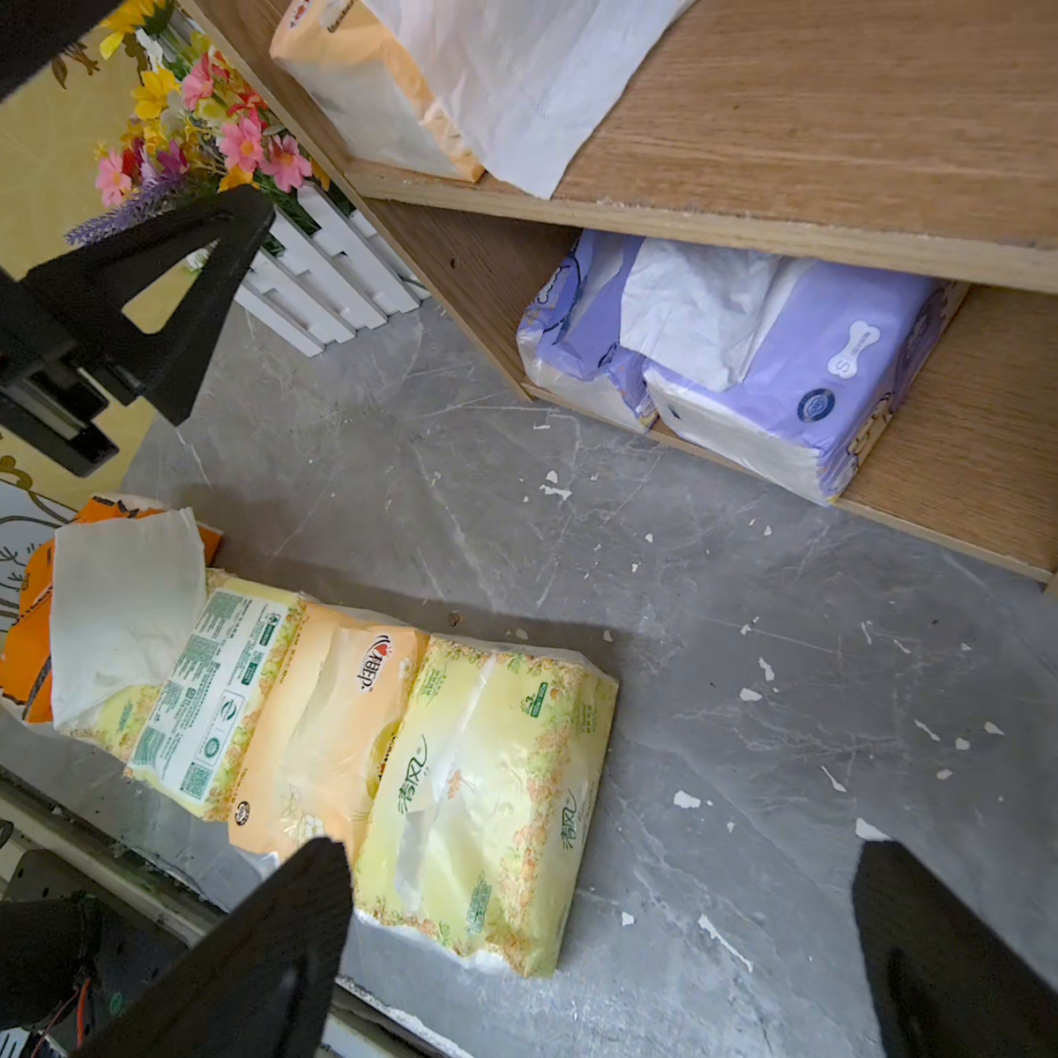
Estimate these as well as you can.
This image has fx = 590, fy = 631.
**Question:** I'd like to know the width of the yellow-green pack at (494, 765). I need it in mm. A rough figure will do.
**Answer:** 98 mm

